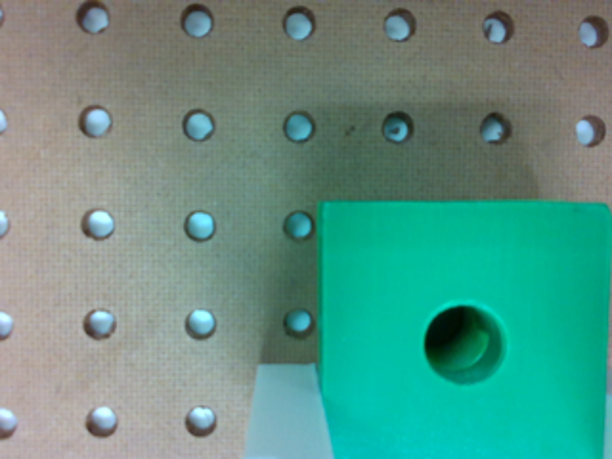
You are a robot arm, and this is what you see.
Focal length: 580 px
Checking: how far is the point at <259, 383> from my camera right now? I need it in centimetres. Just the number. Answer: 14.1
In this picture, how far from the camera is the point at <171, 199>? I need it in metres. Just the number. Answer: 0.149
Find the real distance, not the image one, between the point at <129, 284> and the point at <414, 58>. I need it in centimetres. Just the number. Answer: 9.2
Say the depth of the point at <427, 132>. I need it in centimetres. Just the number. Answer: 15.2
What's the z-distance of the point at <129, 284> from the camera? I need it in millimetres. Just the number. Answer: 150
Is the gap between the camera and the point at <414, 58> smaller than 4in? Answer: no
